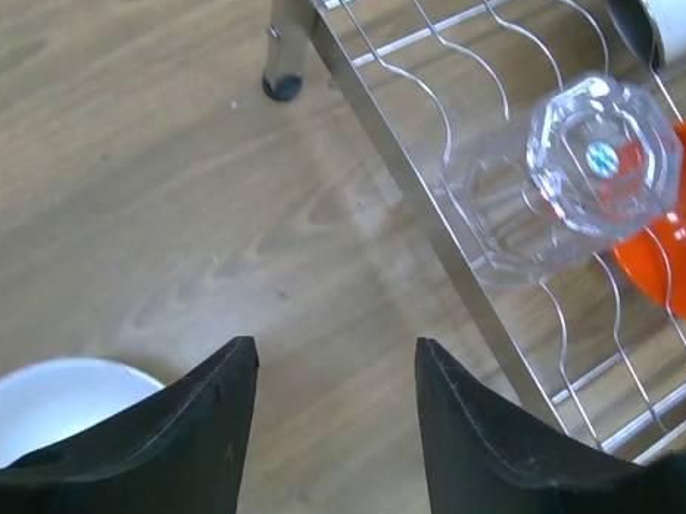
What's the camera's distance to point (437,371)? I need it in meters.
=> Around 0.116m.
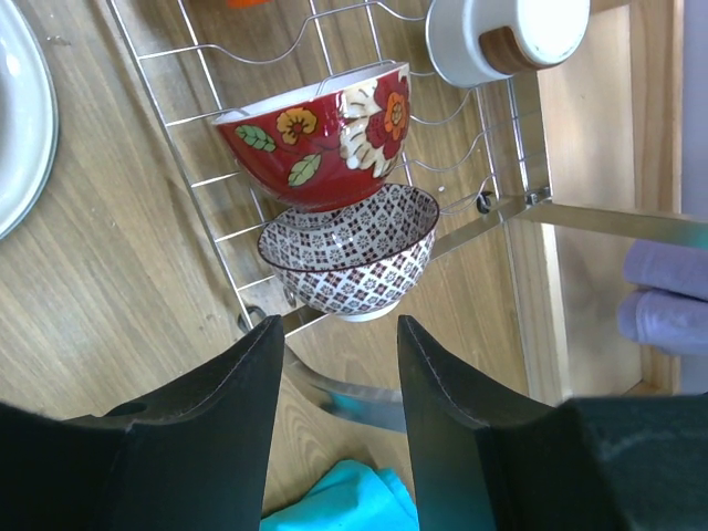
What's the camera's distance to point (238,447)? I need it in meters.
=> Around 0.093m.
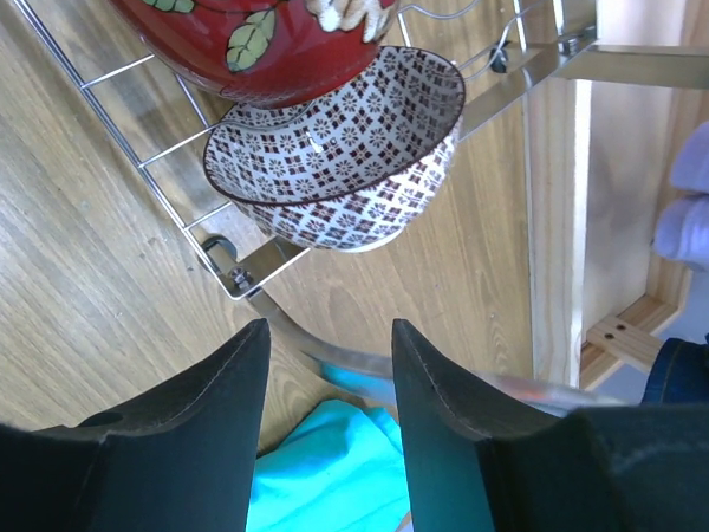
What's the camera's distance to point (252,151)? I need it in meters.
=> Around 0.233m.
